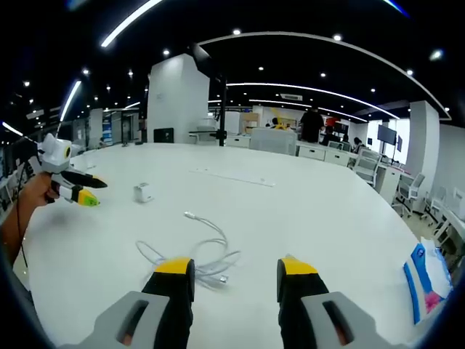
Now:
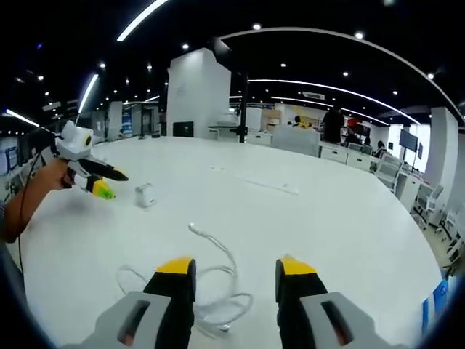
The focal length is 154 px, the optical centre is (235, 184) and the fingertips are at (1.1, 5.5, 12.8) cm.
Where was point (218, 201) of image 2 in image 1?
[206, 194]
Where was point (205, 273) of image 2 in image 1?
[201, 244]
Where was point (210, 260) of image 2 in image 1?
[204, 235]
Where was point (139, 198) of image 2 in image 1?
[138, 196]
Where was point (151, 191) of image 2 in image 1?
[147, 189]
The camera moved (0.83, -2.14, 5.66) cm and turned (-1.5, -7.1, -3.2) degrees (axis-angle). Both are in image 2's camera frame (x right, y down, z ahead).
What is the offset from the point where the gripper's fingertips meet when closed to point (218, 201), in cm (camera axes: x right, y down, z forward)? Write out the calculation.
Match in image 1: (206, 194)
Lens distortion: small
Corrected for the turn = (206, 194) rotated by (1.5, 7.1, 3.2) degrees = (225, 189)
Parallax in y = 189 − 201 = -12 px
Pixels from centre = 189 − 184 = 5 px
Depth = (focal length × move down − pixels from centre × move ahead) / parallax = (154 × (-2.14) − 5 × 5.66) / (-12) = (-329.56 − 28.3) / (-12) = -357.86 / (-12) = 29.8 cm
Right of the camera = (x − centre x) × depth / focal length = (218 − 235) × 29.8 / 154 = -3.3 cm
Down from the camera = (y − centre y) × depth / focal length = (201 − 184) × 29.8 / 154 = 3.3 cm
From the fingertips = (right, down, depth) − fingertips = (-3.3, 3.3, 29.8) − (1.1, 5.5, 12.8) = (-4.4, -2.2, 17.0) cm
If I closed now, would that point be between the fingertips? no
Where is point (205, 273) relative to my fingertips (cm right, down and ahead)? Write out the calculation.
Match in image 1: (201, 244)
Lens distortion: too large to triangulate
Depth by eye ≈ 14.8 cm
Right of the camera ≈ -3.3 cm
Down from the camera ≈ 9.9 cm
From the fingertips = (right, down, depth) − fingertips = (-3.3, 9.9, 14.8) − (1.1, 5.5, 12.8) = (-4.4, 4.4, 2.0) cm
If I closed now, would that point be between the fingertips? no
